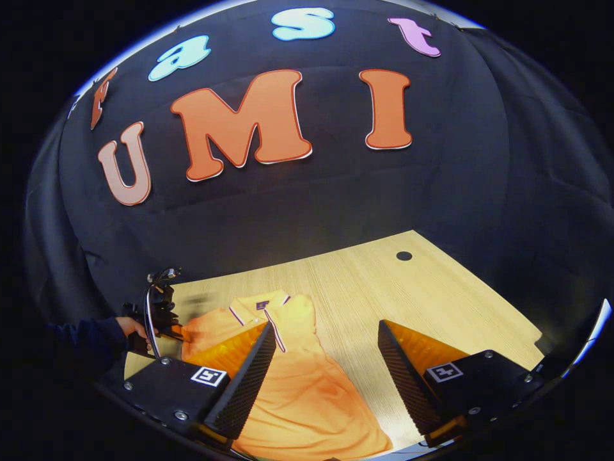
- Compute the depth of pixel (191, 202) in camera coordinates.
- 514 millimeters
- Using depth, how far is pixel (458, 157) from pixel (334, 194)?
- 461 millimeters
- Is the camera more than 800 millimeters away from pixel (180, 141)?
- no
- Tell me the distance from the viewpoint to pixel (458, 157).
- 515 millimeters
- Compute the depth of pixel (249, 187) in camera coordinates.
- 520 millimeters
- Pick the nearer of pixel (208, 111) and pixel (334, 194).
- pixel (208, 111)
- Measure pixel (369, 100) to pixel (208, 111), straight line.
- 407 millimeters
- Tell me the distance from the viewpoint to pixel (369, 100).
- 419 millimeters
